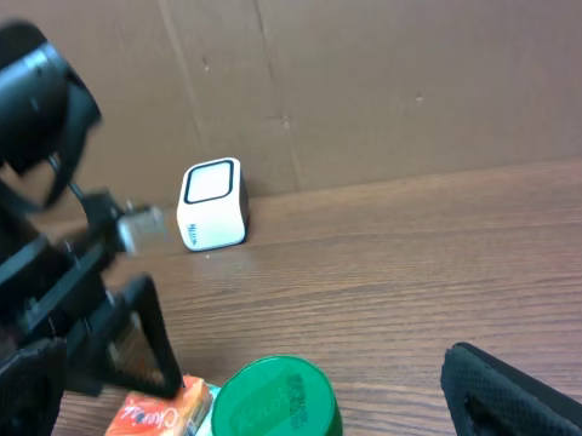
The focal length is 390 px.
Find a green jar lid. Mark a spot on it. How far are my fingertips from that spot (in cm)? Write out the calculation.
Where the fingertips would meet: pixel (256, 360), depth ~ 9.5 cm
Green jar lid: pixel (275, 401), depth ~ 20.2 cm
Forward = object depth - fingertip depth = 20.2 - 9.5 = 10.7 cm
Right of the fingertips ~ 1.0 cm
Down from the fingertips ~ 6.1 cm
Straight-line distance = sqrt(forward**2 + right**2 + down**2) = sqrt(10.7**2 + 1.0**2 + 6.1**2) = 12.4 cm
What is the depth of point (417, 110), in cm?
54.2
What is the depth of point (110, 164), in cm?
74.0
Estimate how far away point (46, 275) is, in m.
0.214
